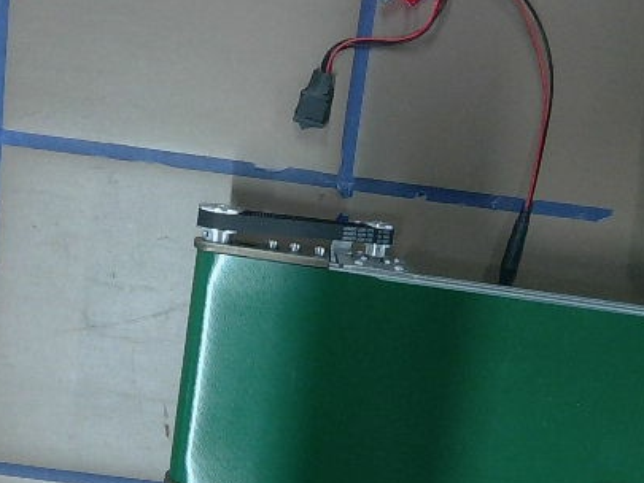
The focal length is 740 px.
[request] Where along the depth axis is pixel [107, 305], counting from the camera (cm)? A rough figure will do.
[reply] 51 centimeters
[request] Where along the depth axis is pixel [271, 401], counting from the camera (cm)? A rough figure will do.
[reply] 45 centimeters
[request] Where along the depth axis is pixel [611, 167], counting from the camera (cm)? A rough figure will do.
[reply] 51 centimeters
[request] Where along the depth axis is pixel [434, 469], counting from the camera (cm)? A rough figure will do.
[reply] 46 centimeters
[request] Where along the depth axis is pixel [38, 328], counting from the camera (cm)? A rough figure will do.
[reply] 51 centimeters
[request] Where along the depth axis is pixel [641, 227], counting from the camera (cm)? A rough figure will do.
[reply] 52 centimeters
